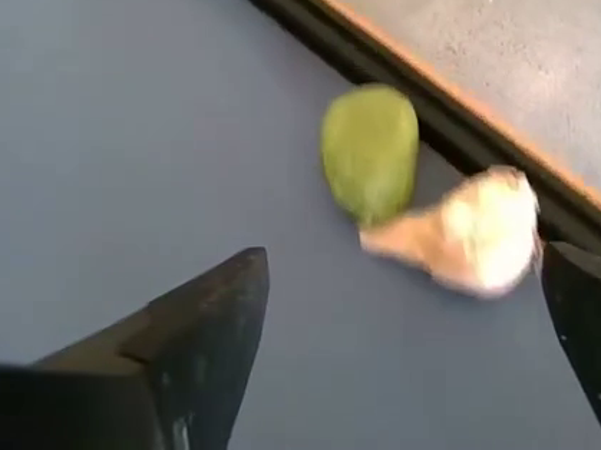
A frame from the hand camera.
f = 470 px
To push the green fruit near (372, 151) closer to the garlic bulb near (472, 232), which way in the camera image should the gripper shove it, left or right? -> right
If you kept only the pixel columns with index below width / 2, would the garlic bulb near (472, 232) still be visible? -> no
